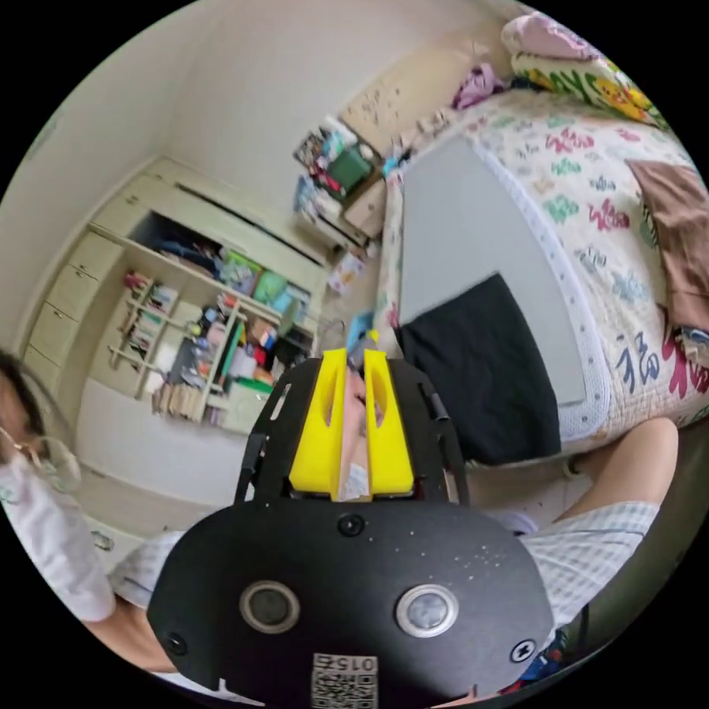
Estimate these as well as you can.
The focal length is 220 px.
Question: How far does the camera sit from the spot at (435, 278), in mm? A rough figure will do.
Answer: It's about 601 millimetres away.

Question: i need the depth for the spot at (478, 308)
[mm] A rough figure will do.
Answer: Around 419 millimetres.

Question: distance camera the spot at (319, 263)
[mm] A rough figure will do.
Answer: 2615 millimetres, roughly.

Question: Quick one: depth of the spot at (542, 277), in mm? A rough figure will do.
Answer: 345 millimetres.

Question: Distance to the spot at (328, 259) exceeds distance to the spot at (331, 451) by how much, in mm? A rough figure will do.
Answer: Something like 2630 millimetres.

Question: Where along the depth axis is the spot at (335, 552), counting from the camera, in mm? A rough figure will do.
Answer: Around 38 millimetres.

